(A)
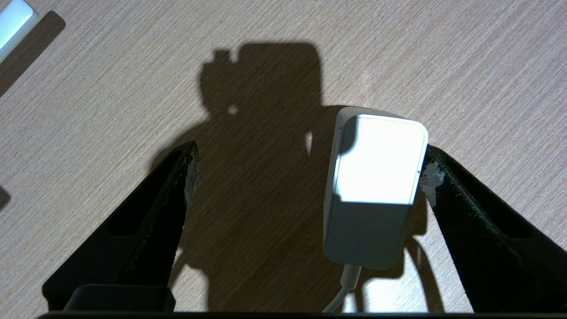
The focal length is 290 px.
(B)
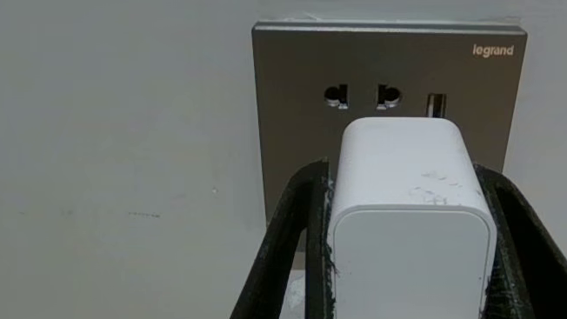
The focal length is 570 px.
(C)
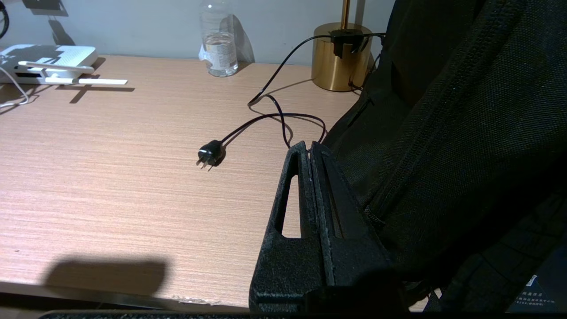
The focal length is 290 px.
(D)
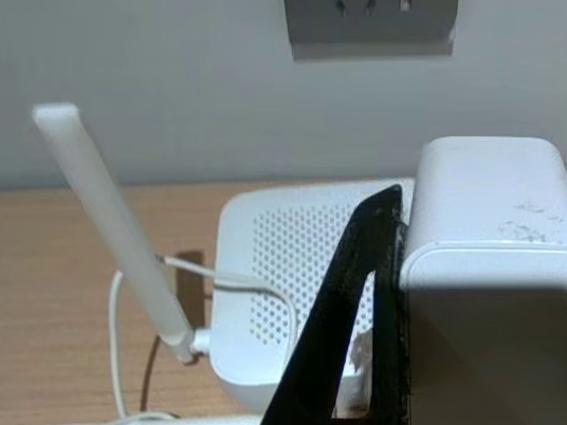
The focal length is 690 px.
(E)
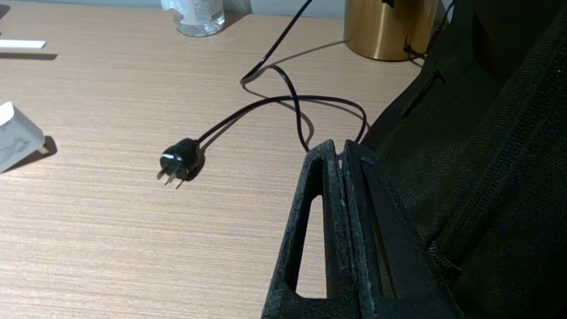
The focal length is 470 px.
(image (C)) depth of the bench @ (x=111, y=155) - 44.5 cm
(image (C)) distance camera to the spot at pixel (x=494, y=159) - 13.2 cm
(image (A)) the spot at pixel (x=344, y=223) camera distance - 10.0 cm
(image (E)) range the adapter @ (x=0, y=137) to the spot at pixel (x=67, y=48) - 22.3 cm
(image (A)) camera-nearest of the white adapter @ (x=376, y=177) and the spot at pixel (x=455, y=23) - The white adapter @ (x=376, y=177)
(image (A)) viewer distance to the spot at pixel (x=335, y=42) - 15.9 cm
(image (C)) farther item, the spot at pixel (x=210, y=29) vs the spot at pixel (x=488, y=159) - The spot at pixel (x=210, y=29)
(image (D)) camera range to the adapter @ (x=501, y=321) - 8.6 cm
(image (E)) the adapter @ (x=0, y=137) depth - 43.1 cm
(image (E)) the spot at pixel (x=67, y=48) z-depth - 61.5 cm
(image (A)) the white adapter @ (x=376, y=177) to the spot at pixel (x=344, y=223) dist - 2.0 cm
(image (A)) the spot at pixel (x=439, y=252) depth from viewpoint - 14.0 cm
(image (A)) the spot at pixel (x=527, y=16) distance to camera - 15.2 cm
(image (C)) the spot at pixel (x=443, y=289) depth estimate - 26.8 cm
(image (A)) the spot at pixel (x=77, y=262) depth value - 6.4 cm
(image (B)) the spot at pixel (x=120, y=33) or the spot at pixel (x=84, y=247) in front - The spot at pixel (x=120, y=33)
